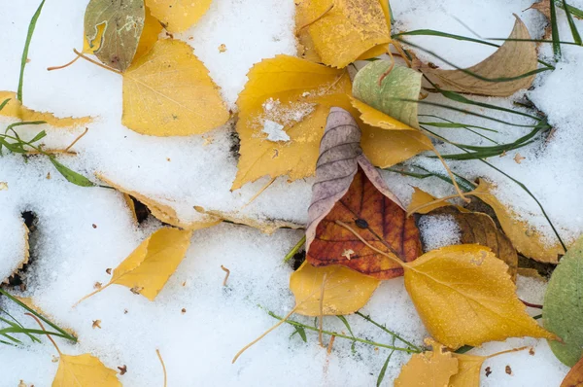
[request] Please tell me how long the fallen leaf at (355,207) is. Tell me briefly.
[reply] Roughly 5.7 centimetres.
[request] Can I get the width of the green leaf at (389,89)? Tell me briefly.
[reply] Looks like 2.2 centimetres.
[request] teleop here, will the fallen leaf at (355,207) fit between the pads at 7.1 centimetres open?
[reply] yes
